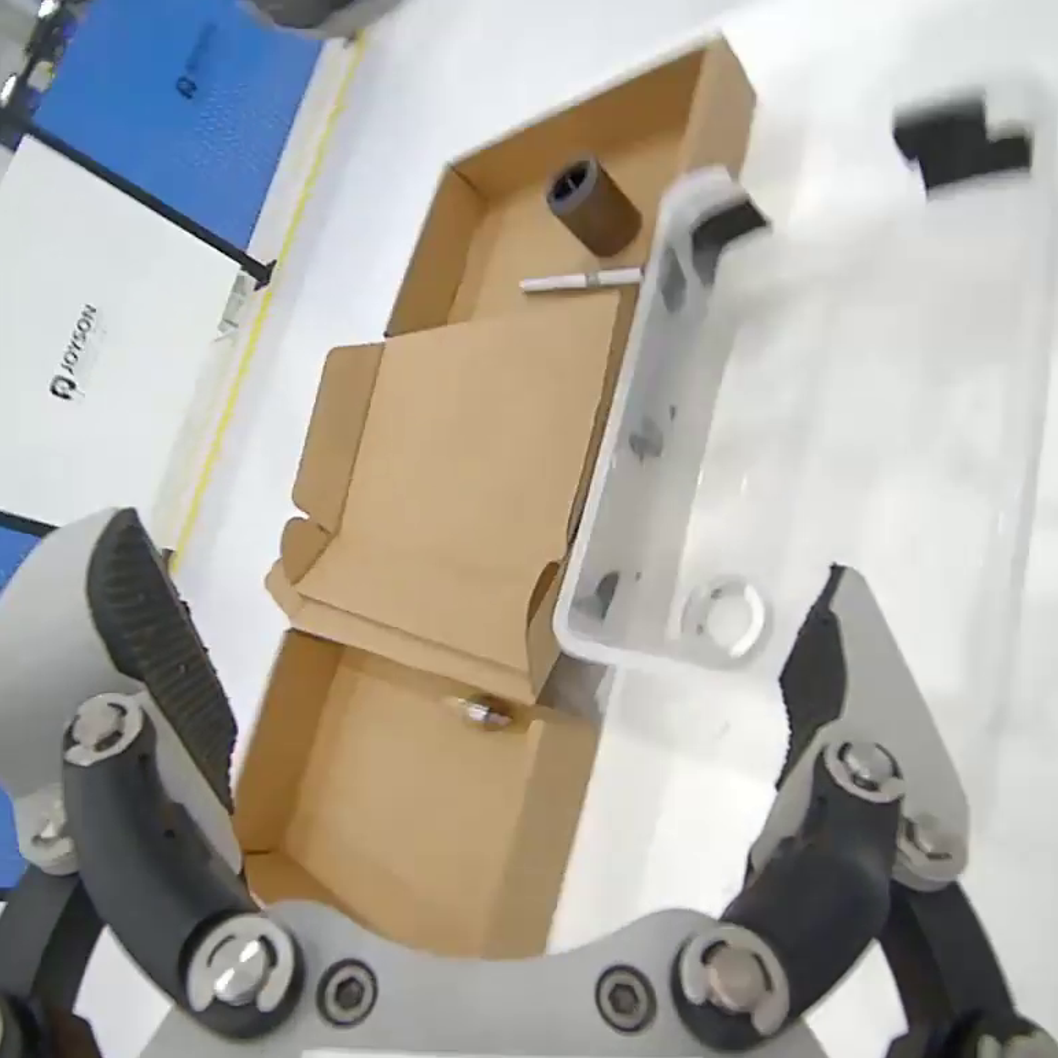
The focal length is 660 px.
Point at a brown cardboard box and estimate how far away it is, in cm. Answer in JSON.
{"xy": [448, 445], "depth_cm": 55.2}
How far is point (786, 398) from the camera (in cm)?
40.9
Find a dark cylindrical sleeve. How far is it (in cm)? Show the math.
Location: (593, 205)
Edges: (561, 171), (625, 248)
Apparent size = √((625 - 561)² + (248 - 171)²) = 100 px
Real size ≈ 8.2 cm
Depth = focal length × real size / apparent size = 660 × 8.2 / 100 = 54.1 cm
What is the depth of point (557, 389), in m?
0.476
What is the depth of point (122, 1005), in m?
2.028
